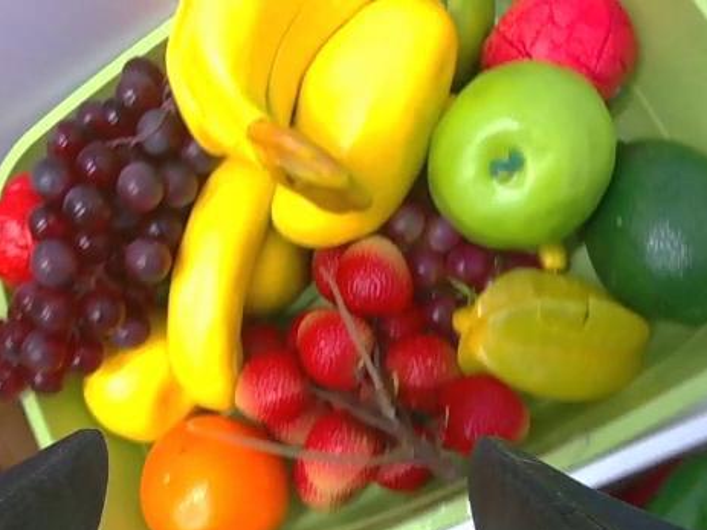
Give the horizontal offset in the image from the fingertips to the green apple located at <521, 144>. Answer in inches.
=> right 3.6 inches
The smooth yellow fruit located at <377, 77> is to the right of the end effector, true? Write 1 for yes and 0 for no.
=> 1
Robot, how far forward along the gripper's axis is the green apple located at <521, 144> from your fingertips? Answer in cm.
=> 15.1 centimeters
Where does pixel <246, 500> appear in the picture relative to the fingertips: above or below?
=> below
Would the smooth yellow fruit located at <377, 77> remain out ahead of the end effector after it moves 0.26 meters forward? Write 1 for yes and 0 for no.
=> 0
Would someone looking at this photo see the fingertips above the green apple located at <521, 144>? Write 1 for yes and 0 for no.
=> 0
